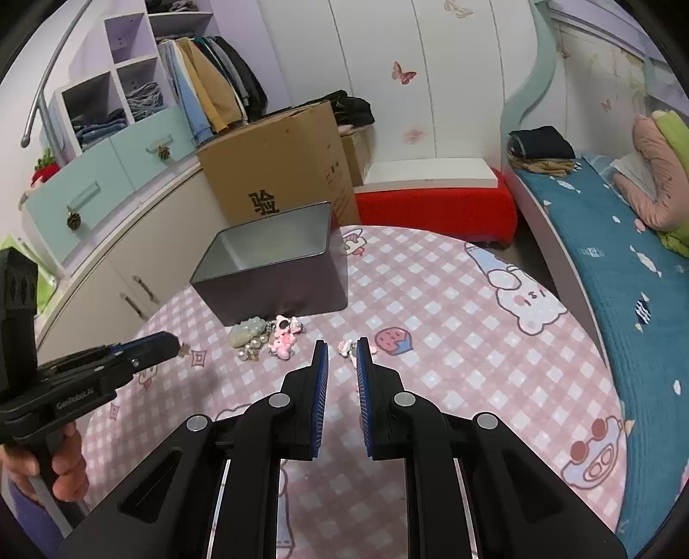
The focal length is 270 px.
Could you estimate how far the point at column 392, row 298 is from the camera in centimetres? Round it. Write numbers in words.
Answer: twenty-five centimetres
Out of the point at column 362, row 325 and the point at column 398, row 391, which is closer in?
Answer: the point at column 398, row 391
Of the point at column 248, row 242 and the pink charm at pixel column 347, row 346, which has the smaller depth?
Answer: the pink charm at pixel column 347, row 346
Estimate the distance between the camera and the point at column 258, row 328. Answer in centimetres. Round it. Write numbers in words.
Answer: twenty-five centimetres
